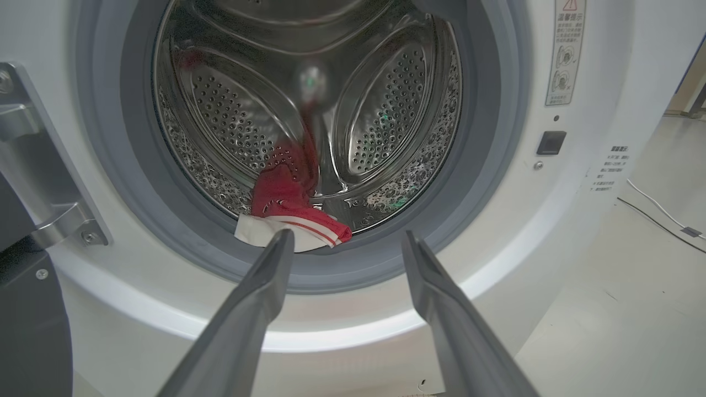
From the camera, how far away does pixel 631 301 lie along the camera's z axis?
645 millimetres

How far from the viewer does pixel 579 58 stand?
185 mm

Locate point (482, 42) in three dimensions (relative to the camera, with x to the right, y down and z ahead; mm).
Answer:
(89, -116, 178)

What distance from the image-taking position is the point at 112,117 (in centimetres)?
16.5

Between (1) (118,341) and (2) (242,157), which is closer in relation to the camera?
(1) (118,341)

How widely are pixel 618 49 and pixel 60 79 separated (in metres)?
0.36

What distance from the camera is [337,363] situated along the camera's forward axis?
31.9 centimetres

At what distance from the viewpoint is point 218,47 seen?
1.445ft

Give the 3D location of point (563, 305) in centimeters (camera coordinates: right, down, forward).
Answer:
(51.4, 22.4, 63.2)

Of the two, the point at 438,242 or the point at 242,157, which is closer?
the point at 438,242

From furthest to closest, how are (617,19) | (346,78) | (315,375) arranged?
(346,78)
(315,375)
(617,19)

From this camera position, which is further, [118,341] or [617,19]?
[118,341]

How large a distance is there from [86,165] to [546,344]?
0.76 meters

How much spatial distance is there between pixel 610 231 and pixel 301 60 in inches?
43.85

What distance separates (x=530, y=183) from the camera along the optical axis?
23.9cm

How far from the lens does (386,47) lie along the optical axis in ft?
1.48

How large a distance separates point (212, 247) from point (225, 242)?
0.061ft

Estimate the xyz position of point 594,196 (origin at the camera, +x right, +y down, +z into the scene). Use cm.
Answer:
(22.2, -1.6, 23.8)

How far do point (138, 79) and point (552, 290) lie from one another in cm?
44.8

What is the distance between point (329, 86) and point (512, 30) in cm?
37.2

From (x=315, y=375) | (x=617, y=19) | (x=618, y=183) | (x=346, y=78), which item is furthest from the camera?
(x=346, y=78)

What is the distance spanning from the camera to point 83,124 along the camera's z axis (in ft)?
0.54

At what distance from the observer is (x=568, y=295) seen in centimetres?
65.6
